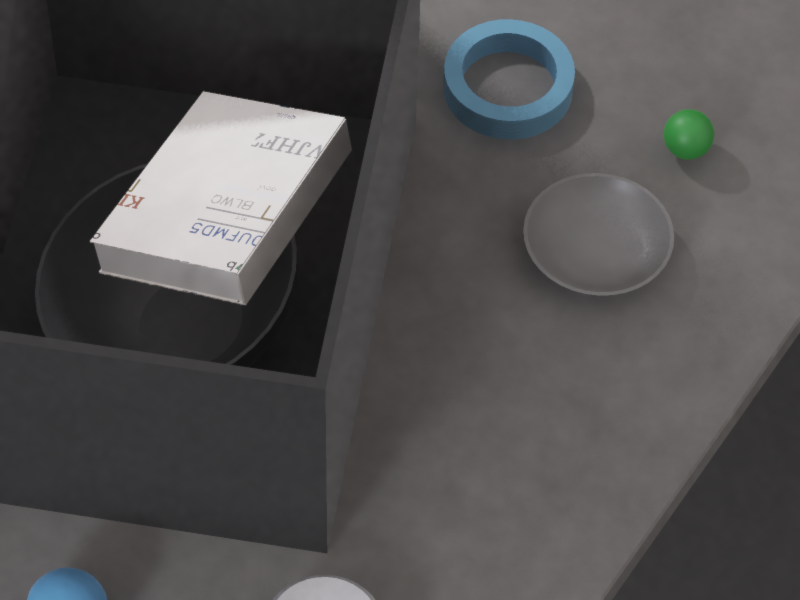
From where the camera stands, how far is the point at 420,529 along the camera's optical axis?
1.905 meters

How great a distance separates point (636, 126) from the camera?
2117 millimetres

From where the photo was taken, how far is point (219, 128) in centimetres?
194.2

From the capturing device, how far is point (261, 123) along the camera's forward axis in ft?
6.363

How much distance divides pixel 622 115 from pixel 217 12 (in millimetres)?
340

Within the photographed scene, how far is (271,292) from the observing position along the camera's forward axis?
1967mm

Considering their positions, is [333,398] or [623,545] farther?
[623,545]

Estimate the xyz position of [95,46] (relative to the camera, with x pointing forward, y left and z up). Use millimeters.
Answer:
(2093, 241, 201)

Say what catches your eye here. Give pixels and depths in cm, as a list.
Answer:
- book [222,197]: 188.3 cm

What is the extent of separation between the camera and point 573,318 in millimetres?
2011

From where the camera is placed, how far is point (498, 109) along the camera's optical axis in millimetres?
2093

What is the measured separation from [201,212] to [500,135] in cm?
32.6

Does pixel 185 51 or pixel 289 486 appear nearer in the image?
pixel 289 486

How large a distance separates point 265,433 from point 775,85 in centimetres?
60.4

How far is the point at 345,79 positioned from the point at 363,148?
2.30 inches

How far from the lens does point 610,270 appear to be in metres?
2.032

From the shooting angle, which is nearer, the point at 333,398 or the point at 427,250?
the point at 333,398

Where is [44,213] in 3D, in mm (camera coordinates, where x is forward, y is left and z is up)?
(2054, 277, 67)
